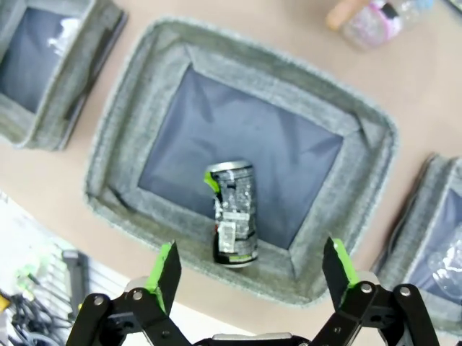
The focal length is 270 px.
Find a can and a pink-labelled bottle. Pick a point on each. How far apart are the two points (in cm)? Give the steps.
Can: pixel (232, 212), depth ~ 27.3 cm
Pink-labelled bottle: pixel (375, 17), depth ~ 23.5 cm
Offset in the image plane ~ 27.9 cm
Depth offset = 27.3 - 23.5 = 3.8 cm
Straight-line distance = sqrt(offset in the image plane**2 + depth offset**2) = sqrt(27.9**2 + 3.8**2) = 28.2 cm
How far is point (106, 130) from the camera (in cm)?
24.7
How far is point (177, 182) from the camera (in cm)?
31.6
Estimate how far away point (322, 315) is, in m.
0.328
